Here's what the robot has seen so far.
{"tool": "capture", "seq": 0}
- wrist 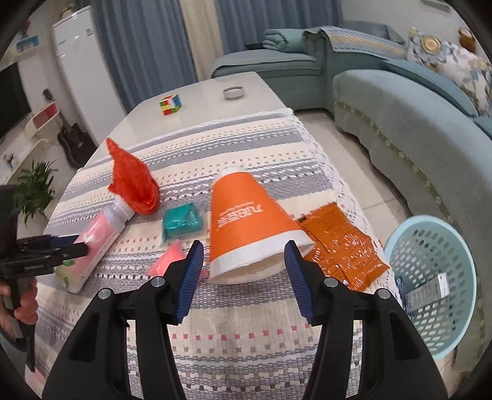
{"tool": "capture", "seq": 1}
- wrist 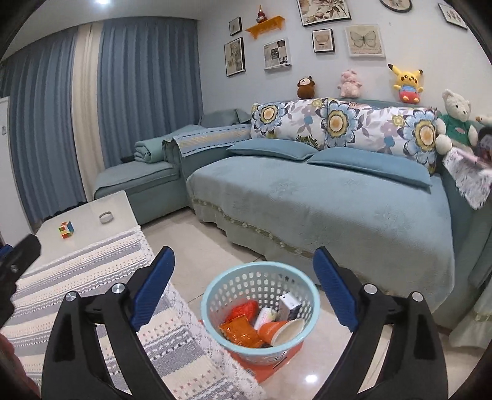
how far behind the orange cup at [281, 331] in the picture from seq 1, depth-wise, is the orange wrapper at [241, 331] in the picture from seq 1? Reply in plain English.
My estimate is 5.3 cm.
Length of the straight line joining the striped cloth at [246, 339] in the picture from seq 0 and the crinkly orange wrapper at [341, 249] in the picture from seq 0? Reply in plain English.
About 12.6 cm.
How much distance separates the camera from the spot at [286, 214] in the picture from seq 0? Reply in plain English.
It's about 18.5 cm away.
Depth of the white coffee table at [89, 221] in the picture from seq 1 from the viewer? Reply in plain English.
It's roughly 67.8 cm from the lens.
